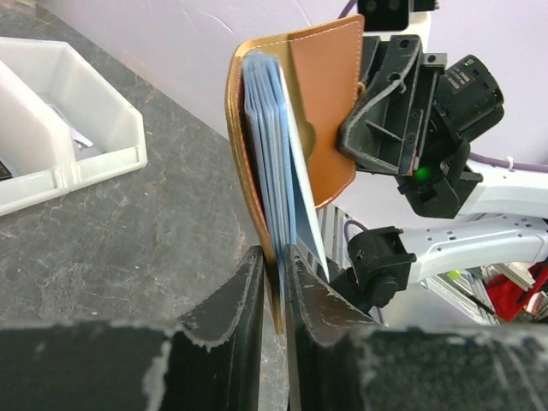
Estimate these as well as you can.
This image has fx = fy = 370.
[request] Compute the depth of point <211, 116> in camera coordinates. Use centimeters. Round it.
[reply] 75 cm or so.
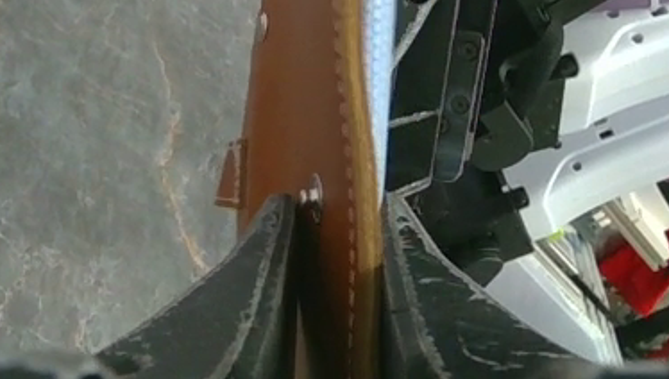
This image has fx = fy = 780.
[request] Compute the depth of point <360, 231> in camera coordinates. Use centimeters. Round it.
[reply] 11 cm or so.
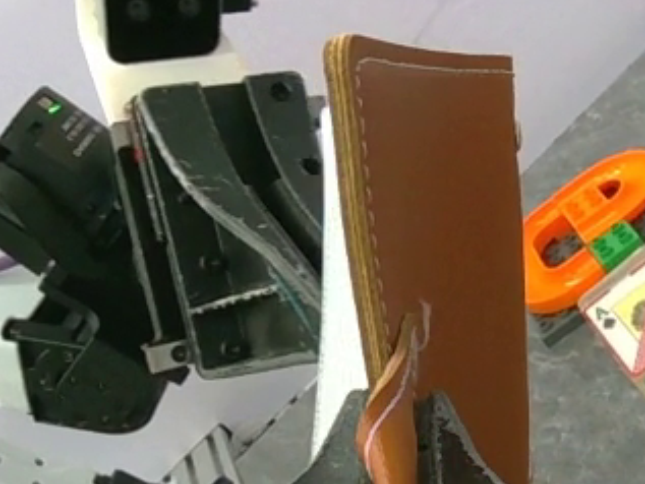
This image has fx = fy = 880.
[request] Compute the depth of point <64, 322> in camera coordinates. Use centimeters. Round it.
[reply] 42 cm or so.
